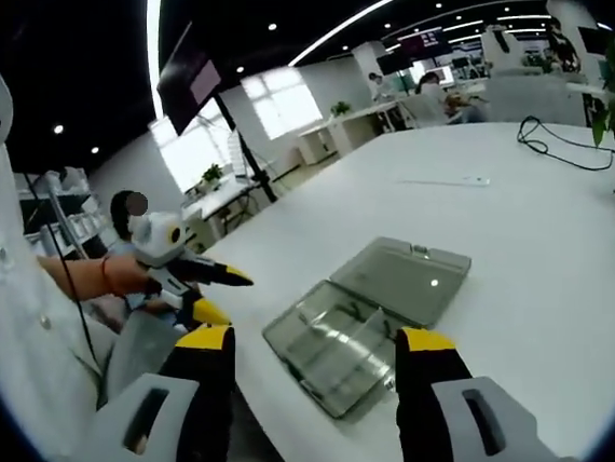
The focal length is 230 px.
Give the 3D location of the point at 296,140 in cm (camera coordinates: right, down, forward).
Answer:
(-28.2, -215.0, 515.8)

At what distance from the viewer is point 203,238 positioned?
3.230m

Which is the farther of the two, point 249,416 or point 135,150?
point 135,150

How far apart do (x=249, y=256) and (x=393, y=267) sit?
41.0cm

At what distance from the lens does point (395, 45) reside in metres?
3.953

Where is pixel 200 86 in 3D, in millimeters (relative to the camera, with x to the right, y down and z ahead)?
(-446, -586, 723)

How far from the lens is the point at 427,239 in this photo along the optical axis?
13.56 inches

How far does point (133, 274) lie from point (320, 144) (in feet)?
16.316

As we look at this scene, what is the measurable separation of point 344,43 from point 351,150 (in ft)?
11.089

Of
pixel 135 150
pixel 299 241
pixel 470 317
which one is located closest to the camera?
pixel 470 317

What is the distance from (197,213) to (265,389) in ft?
6.771

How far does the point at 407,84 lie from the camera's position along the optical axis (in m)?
2.816

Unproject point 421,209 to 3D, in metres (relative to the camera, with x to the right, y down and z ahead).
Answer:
(0.231, -0.043, 0.422)

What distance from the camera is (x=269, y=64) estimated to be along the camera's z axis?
4416 mm

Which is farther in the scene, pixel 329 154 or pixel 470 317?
pixel 329 154

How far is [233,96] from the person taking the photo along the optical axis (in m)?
4.371

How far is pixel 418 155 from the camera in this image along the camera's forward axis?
687 mm

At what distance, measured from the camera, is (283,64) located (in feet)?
15.318

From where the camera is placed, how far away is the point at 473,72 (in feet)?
13.232

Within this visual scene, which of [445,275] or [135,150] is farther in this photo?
[135,150]

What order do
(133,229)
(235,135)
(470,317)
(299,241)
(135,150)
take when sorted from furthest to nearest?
(135,150)
(235,135)
(299,241)
(133,229)
(470,317)

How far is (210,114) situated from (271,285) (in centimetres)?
490.1

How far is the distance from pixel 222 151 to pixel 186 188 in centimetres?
109.8
